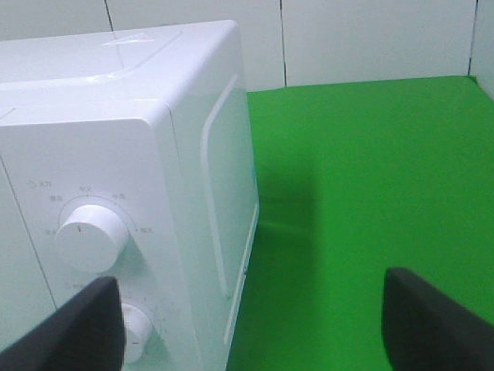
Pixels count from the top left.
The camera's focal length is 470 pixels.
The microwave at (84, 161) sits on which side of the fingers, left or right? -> left
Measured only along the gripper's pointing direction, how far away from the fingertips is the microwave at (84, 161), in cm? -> about 14.4 centimeters
